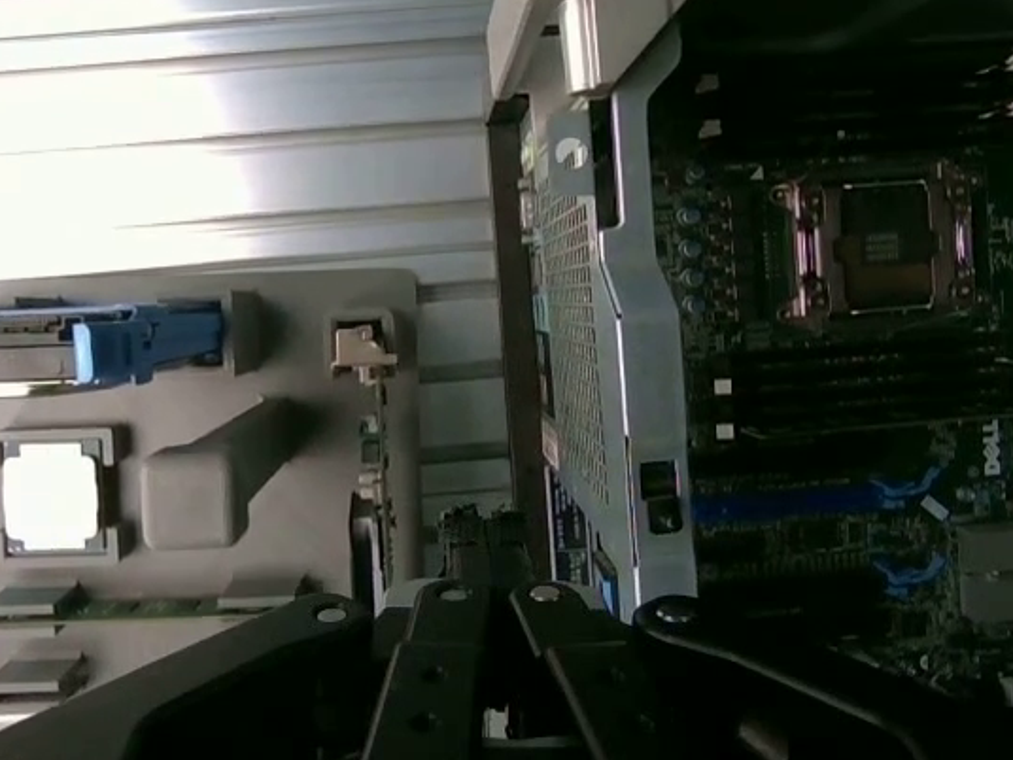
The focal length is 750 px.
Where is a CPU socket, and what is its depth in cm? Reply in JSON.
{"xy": [883, 246], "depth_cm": 34.4}
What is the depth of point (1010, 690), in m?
0.353
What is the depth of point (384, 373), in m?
0.285
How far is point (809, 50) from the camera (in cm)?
33.8
